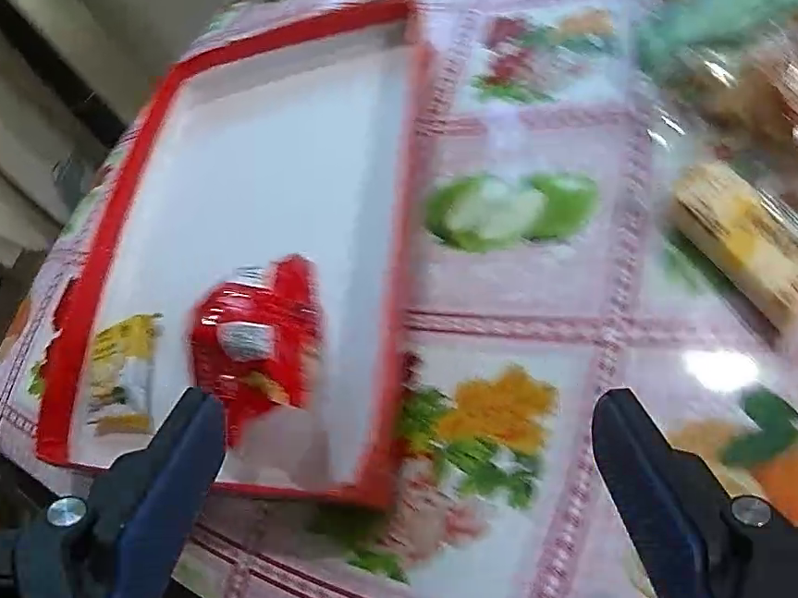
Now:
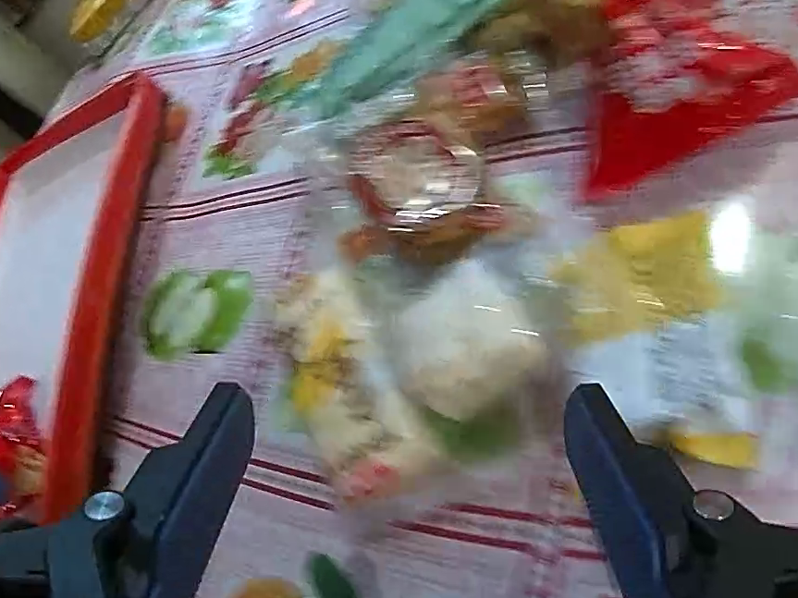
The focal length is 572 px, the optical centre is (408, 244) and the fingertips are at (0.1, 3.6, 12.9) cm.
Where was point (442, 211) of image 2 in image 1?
out of view
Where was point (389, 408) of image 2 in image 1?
out of view
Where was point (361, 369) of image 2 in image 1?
[782, 225]
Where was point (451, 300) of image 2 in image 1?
out of view
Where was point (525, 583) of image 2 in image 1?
out of view
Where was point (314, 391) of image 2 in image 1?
[749, 241]
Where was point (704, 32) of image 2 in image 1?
out of view
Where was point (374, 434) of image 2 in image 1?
out of view
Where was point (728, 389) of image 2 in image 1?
out of view
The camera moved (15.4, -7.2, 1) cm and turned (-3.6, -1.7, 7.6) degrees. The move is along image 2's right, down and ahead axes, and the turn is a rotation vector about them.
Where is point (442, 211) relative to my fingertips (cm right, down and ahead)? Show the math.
Same point in image 1: out of view, so can't triangulate
Depth ≈ 16.2 cm
Right of the camera = (x - centre x) × depth / focal length = (442 - 408) × 16.2 / 572 = 1.0 cm
Down from the camera = (y - centre y) × depth / focal length = (211 - 244) × 16.2 / 572 = -0.9 cm
Offset = (right, down, depth) - fingertips = (1.0, -0.9, 16.2) - (0.1, 3.6, 12.9) = (0.9, -4.5, 3.3) cm
Between the fingers? no
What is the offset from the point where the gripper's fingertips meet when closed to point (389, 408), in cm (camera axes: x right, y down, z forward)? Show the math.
Same point in image 1: out of view, so can't triangulate
Depth ≈ 15.1 cm
Right of the camera = (x - centre x) × depth / focal length = (389 - 408) × 15.1 / 572 = -0.5 cm
Down from the camera = (y - centre y) × depth / focal length = (408 - 244) × 15.1 / 572 = 4.3 cm
Offset = (right, down, depth) - fingertips = (-0.5, 4.3, 15.1) - (0.1, 3.6, 12.9) = (-0.6, 0.7, 2.2) cm
Between the fingers? no
